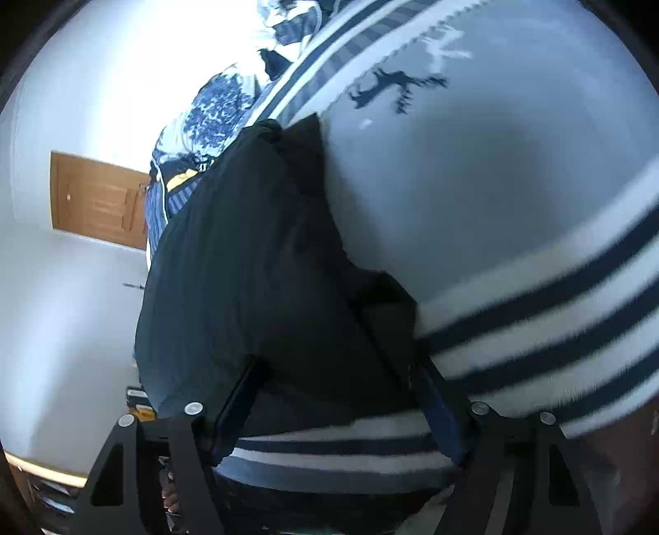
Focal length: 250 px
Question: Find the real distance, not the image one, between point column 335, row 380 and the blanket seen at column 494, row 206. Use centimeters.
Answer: 11.1 cm

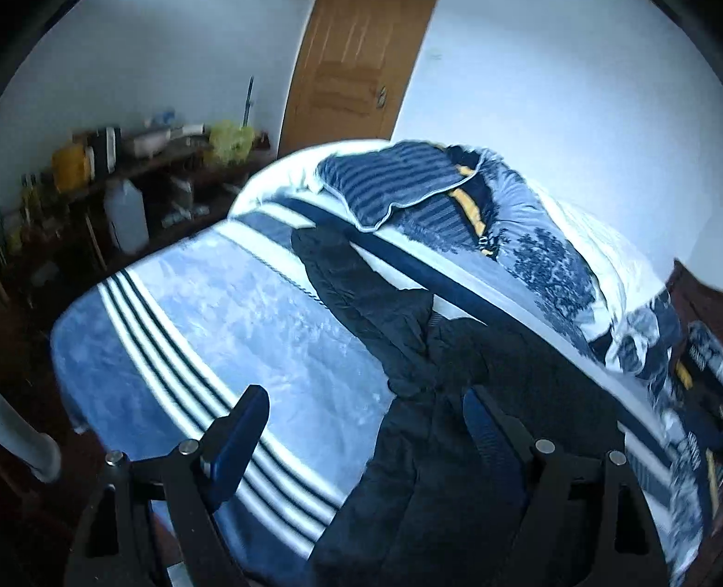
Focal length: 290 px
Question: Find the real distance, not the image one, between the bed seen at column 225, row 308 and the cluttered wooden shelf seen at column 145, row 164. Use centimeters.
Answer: 108.2 cm

